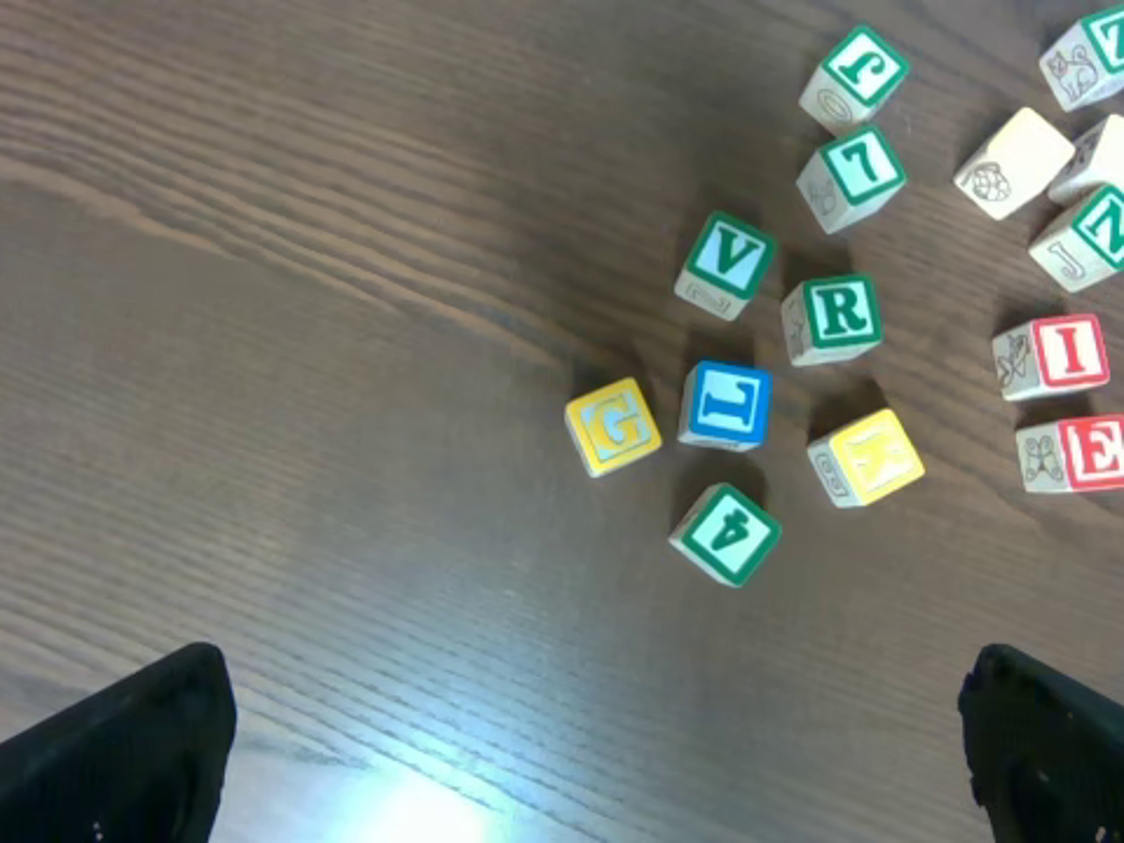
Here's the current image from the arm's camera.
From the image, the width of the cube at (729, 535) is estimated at 34 millimetres.
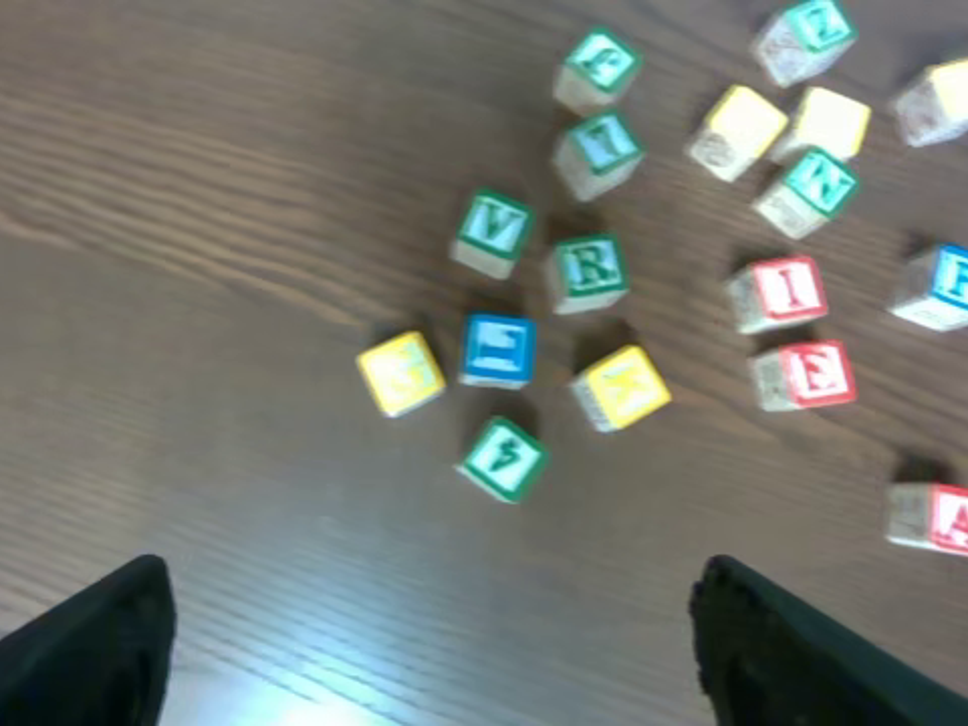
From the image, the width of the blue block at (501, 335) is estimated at 32 millimetres.
